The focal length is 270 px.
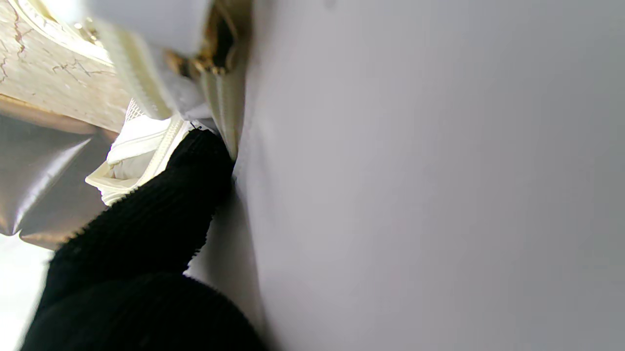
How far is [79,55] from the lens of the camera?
274 mm

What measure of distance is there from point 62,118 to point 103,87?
269 millimetres

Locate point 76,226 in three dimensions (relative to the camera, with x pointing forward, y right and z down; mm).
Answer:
(413, -359, 66)

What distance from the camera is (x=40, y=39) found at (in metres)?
0.27

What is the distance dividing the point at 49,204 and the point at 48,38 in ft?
0.94

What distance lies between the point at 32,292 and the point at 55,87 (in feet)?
0.96

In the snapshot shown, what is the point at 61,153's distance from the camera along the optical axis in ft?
1.53

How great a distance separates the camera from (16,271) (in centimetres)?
37.5

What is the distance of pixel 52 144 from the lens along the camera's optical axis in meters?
0.47

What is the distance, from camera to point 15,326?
0.35m

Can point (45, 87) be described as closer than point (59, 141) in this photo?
Yes

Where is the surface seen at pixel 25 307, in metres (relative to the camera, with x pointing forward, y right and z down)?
(0.358, -0.385, 0.170)

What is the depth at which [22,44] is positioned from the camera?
28.9cm

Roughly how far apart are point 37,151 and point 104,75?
0.30m

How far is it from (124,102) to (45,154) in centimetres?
24.9

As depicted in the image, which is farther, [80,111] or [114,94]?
[80,111]

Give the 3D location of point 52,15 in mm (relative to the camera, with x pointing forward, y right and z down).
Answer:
(222, -217, -144)

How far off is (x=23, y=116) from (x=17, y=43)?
0.29m

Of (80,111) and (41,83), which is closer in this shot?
(41,83)

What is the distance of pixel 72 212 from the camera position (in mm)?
422

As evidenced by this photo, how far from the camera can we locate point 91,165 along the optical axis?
0.46 metres
